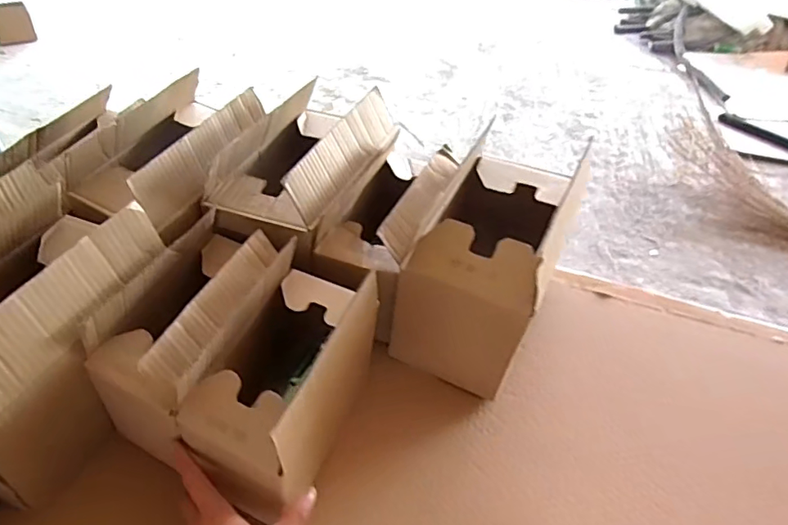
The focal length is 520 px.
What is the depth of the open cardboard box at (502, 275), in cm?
59.4
